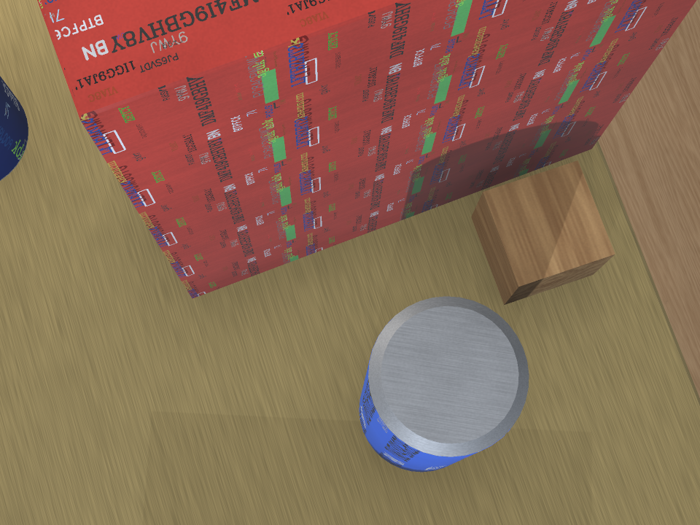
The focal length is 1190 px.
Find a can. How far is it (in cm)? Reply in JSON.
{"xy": [442, 383], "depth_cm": 38.7}
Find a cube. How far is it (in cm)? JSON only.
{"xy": [541, 232], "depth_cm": 49.2}
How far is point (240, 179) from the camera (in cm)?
38.7
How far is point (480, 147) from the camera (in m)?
0.465
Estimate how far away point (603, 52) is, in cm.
40.5
